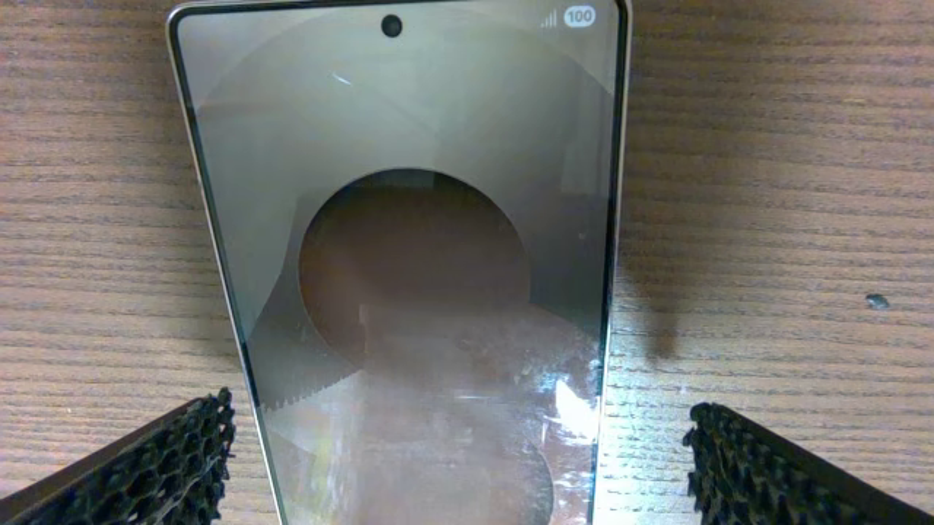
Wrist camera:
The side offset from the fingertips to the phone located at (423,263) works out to 0.8 centimetres to the left.
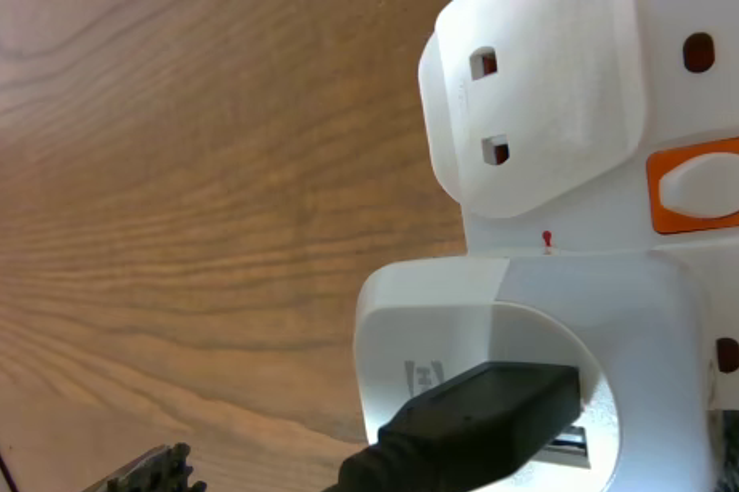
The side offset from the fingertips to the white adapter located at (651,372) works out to 3.3 centimetres to the right.
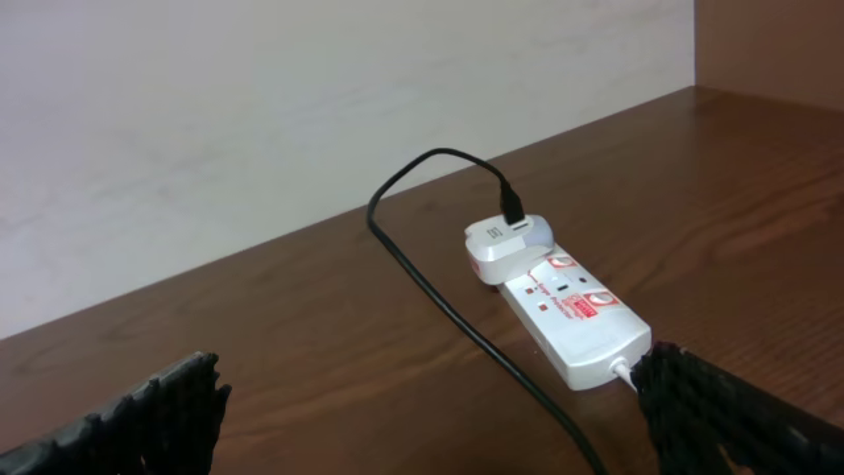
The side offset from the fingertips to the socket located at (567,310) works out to 10.5 centimetres to the right.
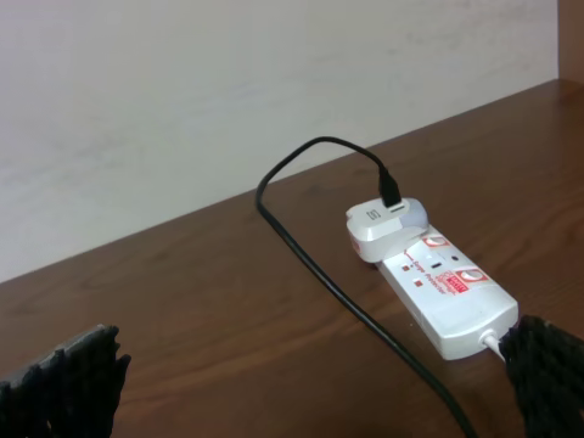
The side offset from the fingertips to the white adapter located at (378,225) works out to 6.5 centimetres to the right.
